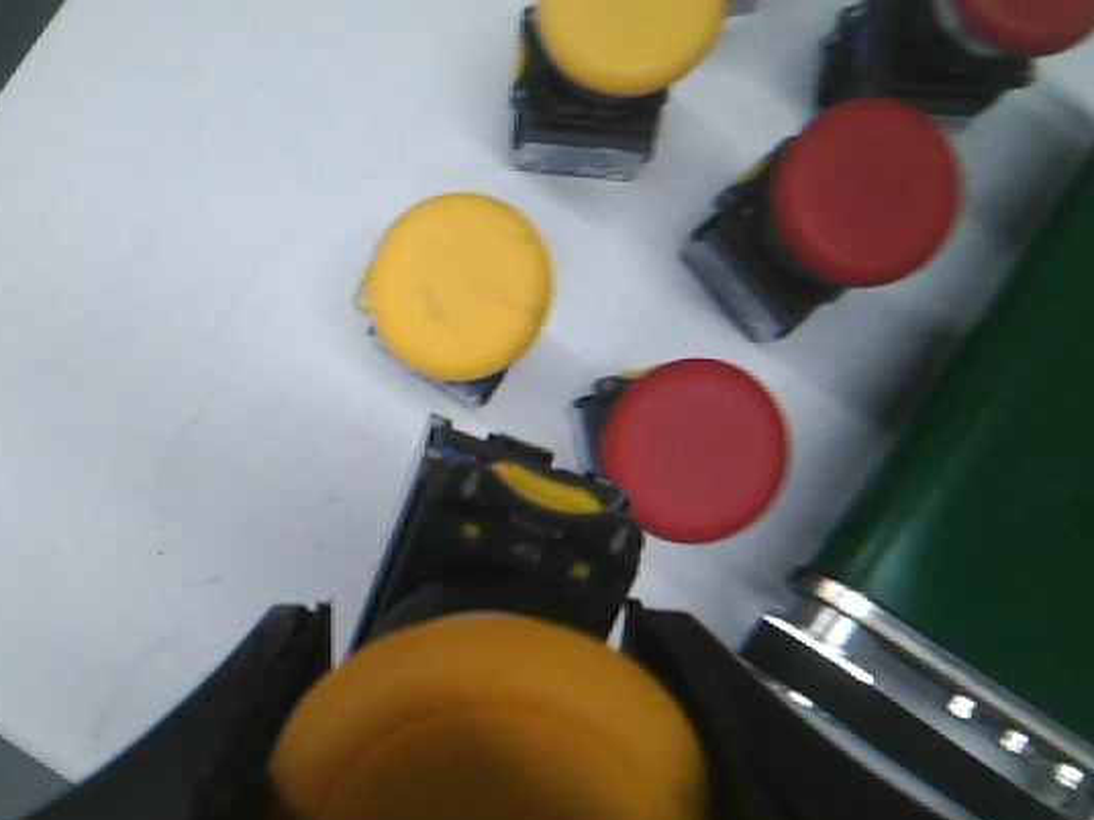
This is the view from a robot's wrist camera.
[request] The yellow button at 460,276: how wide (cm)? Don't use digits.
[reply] Four centimetres.
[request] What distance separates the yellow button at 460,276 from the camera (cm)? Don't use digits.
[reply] Twenty centimetres.
